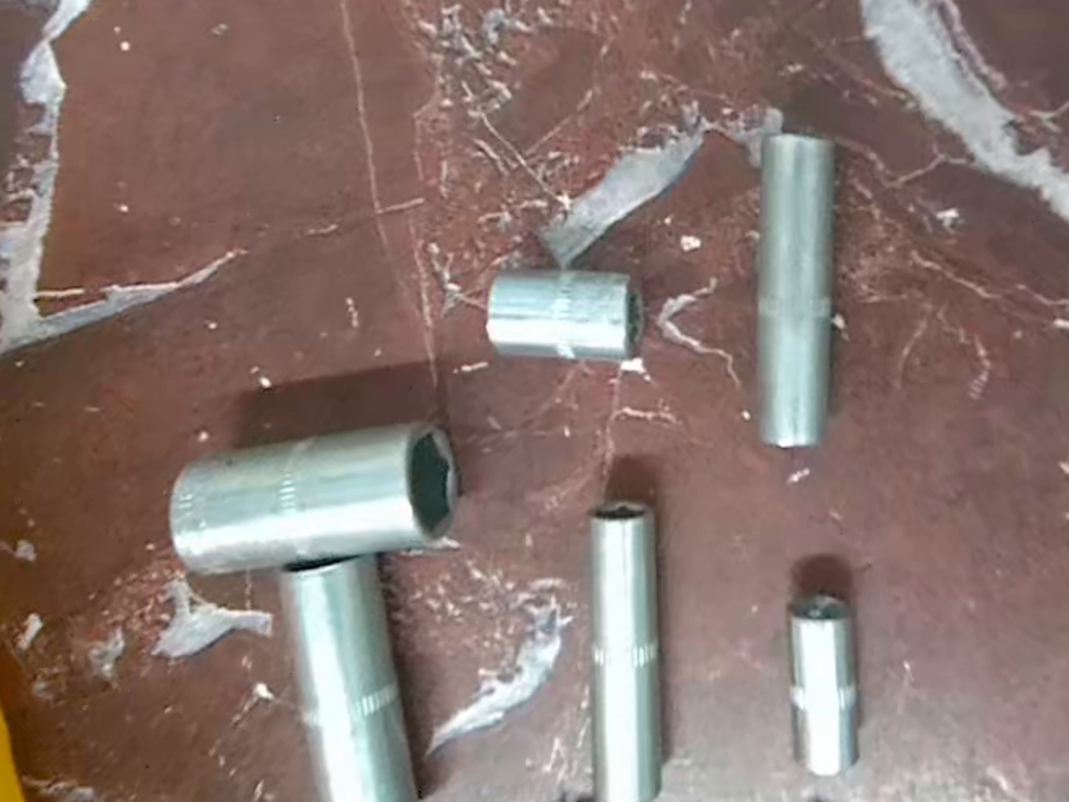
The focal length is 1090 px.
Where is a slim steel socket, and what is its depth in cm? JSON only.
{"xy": [335, 495], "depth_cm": 18.6}
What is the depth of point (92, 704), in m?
0.22
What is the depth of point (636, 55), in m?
0.19
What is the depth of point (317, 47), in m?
0.20
